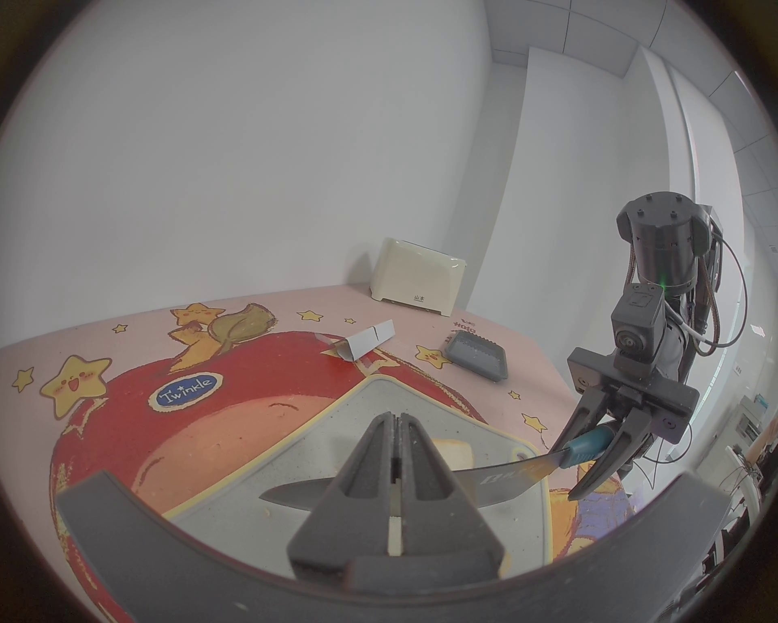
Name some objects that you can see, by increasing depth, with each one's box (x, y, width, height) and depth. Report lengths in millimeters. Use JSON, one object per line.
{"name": "white folded card", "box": [334, 320, 61, 42], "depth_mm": 236}
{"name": "dark gray tray", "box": [444, 331, 64, 51], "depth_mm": 351}
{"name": "cream toaster", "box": [370, 238, 96, 78], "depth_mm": 514}

